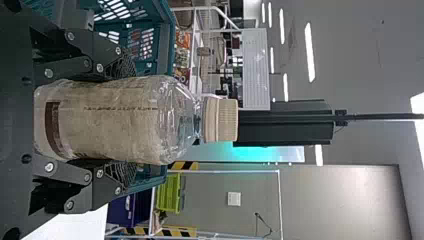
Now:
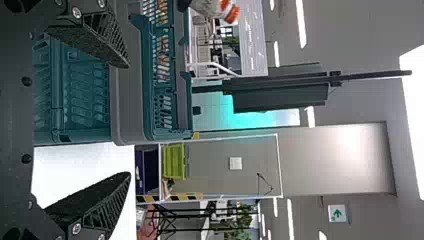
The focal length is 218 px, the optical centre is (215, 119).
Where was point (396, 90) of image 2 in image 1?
[409, 133]
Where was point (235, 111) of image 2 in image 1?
[234, 145]
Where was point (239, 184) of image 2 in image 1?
[236, 222]
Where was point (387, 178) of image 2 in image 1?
[403, 230]
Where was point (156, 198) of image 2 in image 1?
[146, 231]
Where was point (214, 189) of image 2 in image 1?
[209, 225]
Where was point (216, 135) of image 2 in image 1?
[216, 167]
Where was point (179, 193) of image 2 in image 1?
[171, 227]
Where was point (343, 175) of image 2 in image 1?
[351, 222]
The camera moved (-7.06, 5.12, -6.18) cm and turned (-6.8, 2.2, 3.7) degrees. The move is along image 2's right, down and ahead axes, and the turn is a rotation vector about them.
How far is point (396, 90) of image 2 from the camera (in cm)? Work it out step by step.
Match in image 1: (409, 133)
Lens distortion: small
Without the rotation = (409, 133) rotated by (6.8, -2.2, -3.7) degrees = (395, 95)
Parallax in y = 95 - 90 = 5 px, too small to triangulate
Depth ~ 202.6 cm
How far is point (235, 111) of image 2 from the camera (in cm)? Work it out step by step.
Match in image 1: (234, 145)
Lens distortion: small
Without the rotation = (234, 145) rotated by (6.8, -2.2, -3.7) degrees = (226, 118)
Parallax in x = 226 - 235 = -9 px, too small to triangulate
Depth ~ 170.5 cm
